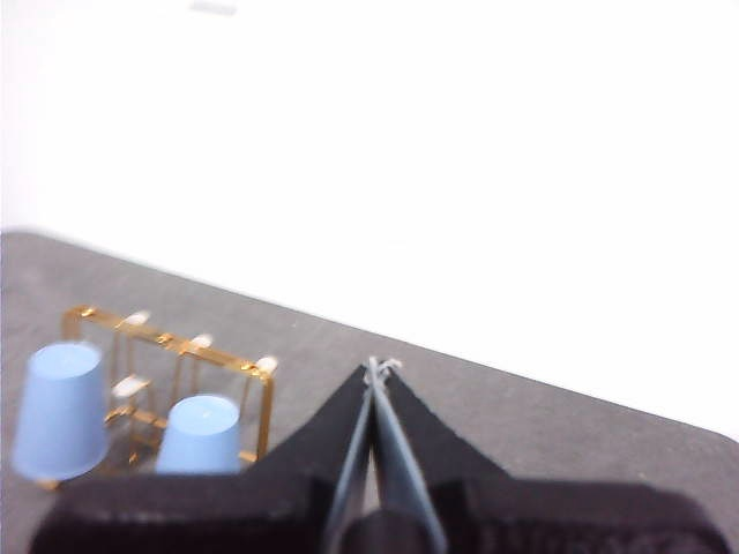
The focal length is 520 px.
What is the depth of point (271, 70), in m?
0.790
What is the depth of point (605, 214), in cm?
75.0
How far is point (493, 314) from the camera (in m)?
0.847
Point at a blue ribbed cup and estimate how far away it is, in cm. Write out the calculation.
Location: (60, 444)
Edge pixels: (60, 342), (60, 479)
Size in pixels = 479 − 342 = 137 px
True size ≈ 12.6 cm
Distance = focal length × true size ÷ size in pixels = 520 × 12.6 ÷ 137 = 47.8 cm
